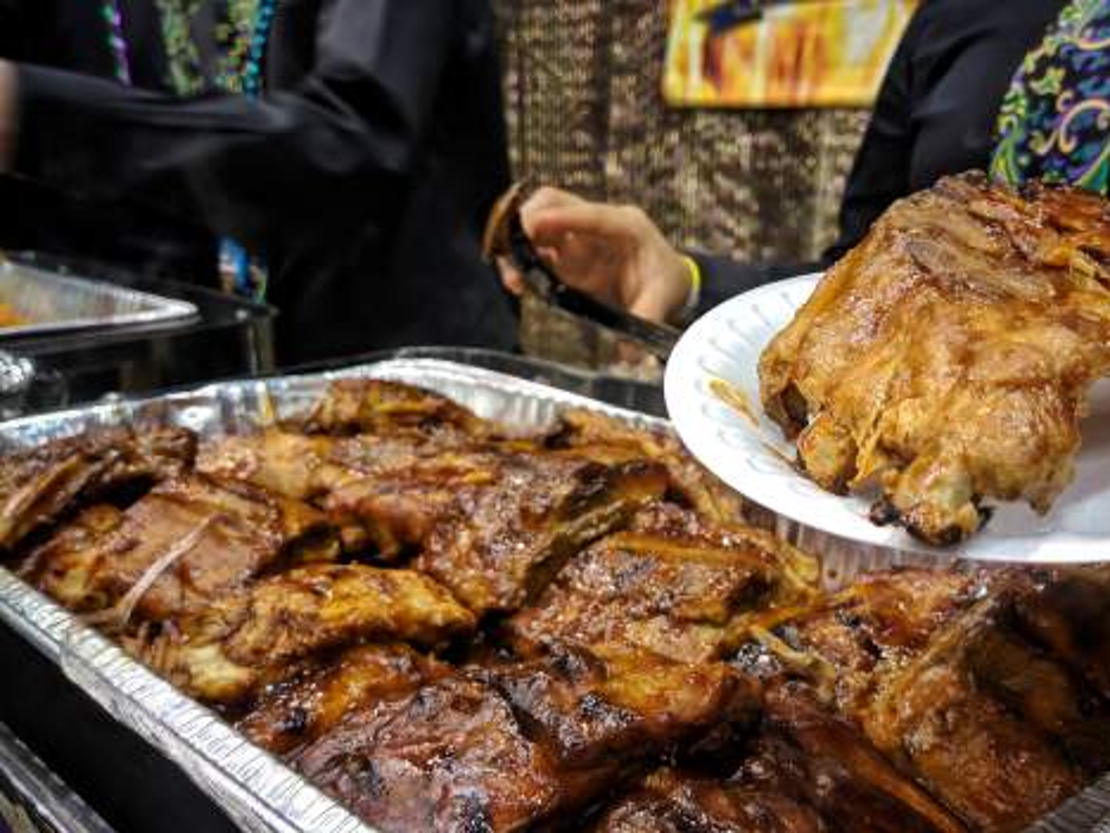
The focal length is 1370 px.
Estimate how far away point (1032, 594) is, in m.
0.602
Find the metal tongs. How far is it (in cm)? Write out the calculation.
Pixel: (553, 288)
Edges: (489, 219), (665, 359)
Apparent size = √((665 - 489)² + (359 - 219)²) = 225 px
True size ≈ 14.0 cm
Depth = focal length · true size / apparent size = 1370 · 14.0 / 225 = 85.2 cm
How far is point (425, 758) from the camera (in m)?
0.533
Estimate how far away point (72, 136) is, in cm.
96.7
